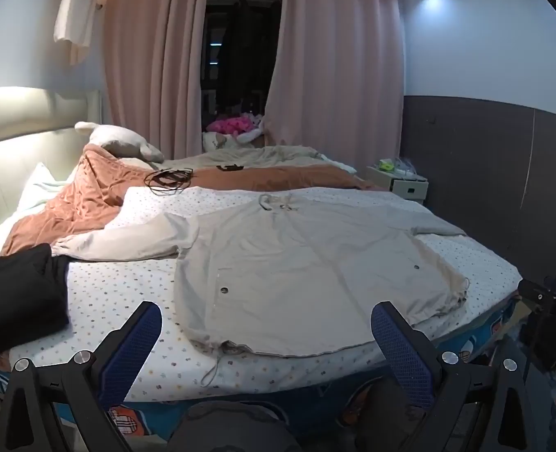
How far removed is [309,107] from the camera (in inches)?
74.76

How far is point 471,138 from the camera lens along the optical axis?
4.617 feet

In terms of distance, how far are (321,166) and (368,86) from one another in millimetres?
1157

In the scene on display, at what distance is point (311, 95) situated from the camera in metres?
1.852

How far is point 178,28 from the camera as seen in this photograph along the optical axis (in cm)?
136.1

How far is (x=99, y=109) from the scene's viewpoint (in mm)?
1456

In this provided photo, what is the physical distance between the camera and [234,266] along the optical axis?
1.879 ft

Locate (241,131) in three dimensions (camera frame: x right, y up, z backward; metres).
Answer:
(-0.286, 0.757, -1.920)

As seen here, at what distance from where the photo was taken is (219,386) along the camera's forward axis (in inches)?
12.18

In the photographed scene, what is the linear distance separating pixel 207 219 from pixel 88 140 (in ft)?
4.399

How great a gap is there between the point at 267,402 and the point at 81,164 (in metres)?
1.300

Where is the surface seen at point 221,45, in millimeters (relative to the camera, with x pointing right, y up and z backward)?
(-551, 1868, -2075)

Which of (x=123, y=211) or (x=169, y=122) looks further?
(x=169, y=122)

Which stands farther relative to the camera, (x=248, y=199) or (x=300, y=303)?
(x=248, y=199)

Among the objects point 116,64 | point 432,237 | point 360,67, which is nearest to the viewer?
point 432,237

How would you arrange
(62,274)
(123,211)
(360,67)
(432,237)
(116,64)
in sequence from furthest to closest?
(360,67) → (116,64) → (123,211) → (432,237) → (62,274)

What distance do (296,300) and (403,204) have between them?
0.886m

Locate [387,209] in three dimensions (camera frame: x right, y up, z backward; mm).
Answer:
(461, 70, -996)

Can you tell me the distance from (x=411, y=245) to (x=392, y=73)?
2.016 metres

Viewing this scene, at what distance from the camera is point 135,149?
1.210 meters

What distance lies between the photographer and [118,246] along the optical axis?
0.630 metres

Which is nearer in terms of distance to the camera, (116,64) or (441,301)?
(441,301)

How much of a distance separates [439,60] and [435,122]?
614 mm
